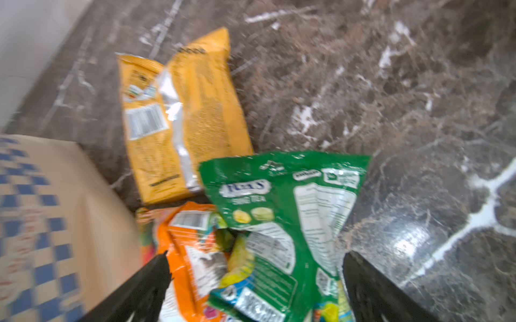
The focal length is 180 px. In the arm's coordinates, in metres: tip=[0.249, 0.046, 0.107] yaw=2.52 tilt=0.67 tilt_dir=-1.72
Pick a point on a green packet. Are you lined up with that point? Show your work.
Green packet: at (282, 197)
Going straight down, the gripper lands at: (281, 234)
Gap right in the picture: about 0.003 m
Gap up in the picture: about 0.028 m
Picture right, in the arm's axes = (cos(yaw), sin(yaw)) = (cos(2.52), sin(2.52)) = (-0.813, 0.582)
Picture up, in the arm's axes = (-sin(yaw), cos(yaw)) = (-0.582, -0.813)
Move = gap right * picture right + gap up * picture up = 0.003 * (-0.813, 0.582) + 0.028 * (-0.582, -0.813) = (-0.019, -0.021) m
Goal = tip + move = (0.249, 0.046) + (-0.019, -0.021) = (0.230, 0.025) m
Distance to move = sqrt((-0.019)^2 + (-0.021)^2) = 0.028 m
Lined up (within 0.02 m)? 0.028 >= 0.02, so no
